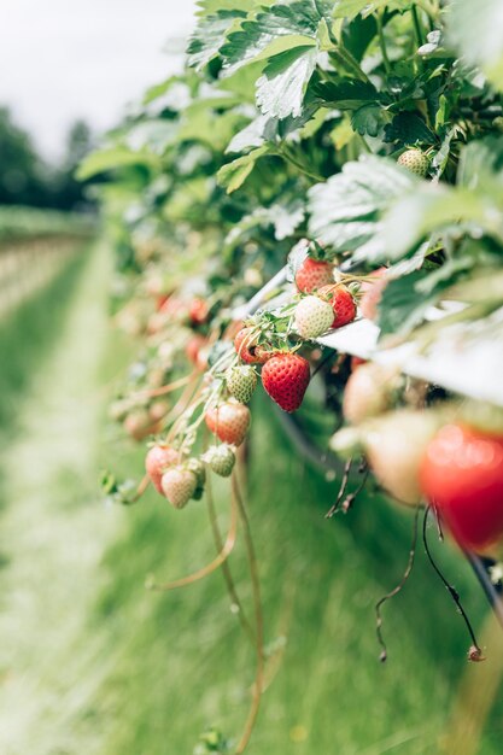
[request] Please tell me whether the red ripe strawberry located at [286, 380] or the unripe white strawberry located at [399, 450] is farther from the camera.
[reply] The red ripe strawberry is the more distant one.
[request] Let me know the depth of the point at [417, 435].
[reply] It's about 45 cm away.
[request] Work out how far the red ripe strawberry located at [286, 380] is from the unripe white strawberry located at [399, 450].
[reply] Somewhere around 16 cm.
